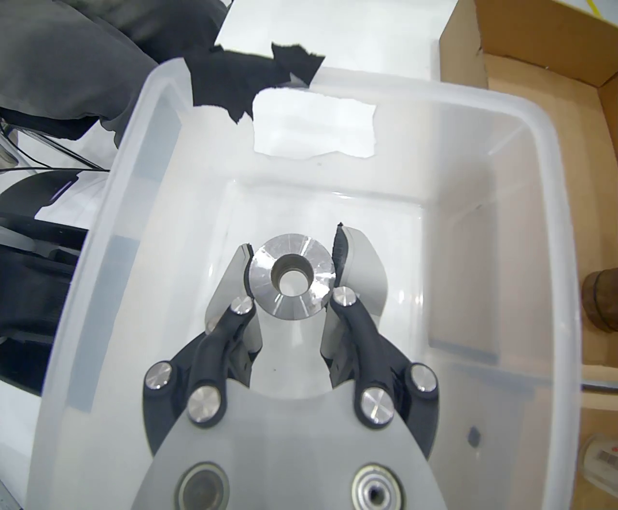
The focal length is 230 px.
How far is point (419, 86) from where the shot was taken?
0.103 m

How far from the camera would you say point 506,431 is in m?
0.090

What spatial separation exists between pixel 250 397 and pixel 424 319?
15.3cm

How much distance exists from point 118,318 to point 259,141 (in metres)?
0.129

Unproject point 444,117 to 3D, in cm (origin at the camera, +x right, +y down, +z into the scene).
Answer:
(7.4, -6.6, 11.3)

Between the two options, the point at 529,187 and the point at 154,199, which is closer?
the point at 529,187

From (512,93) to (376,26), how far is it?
0.166 m

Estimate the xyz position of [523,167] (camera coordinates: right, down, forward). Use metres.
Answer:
(0.109, -0.039, 0.105)

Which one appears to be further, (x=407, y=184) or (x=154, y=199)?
(x=407, y=184)

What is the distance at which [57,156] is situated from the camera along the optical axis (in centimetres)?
57.7

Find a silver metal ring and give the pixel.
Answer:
(292, 281)

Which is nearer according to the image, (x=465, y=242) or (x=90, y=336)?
(x=90, y=336)

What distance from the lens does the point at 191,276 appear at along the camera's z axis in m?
0.181

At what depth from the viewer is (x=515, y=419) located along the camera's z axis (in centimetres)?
8.8

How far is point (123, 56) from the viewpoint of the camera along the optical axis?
0.333m

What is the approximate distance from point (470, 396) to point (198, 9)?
2.004ft

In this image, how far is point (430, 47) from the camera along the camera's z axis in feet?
0.784

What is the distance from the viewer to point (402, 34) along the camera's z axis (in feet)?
0.802
